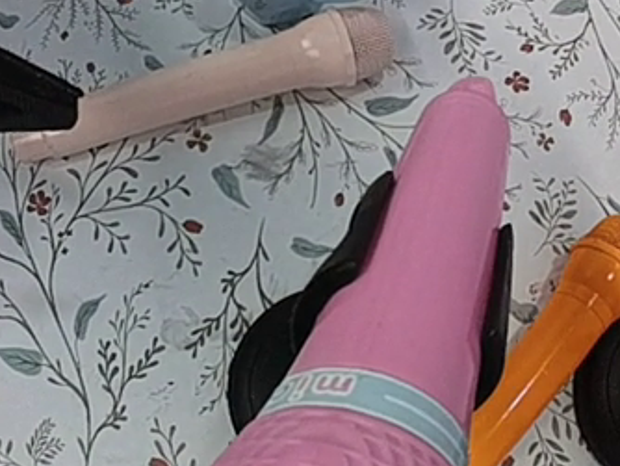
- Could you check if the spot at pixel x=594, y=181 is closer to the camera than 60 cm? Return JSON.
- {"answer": true}
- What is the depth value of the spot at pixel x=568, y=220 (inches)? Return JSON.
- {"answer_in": 14.3}
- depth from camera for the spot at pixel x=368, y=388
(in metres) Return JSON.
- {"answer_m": 0.107}
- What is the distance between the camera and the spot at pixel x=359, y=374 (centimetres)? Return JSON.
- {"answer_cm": 11.0}
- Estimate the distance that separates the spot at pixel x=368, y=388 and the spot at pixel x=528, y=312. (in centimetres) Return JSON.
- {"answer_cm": 26.4}
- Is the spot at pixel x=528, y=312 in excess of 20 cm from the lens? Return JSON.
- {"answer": true}
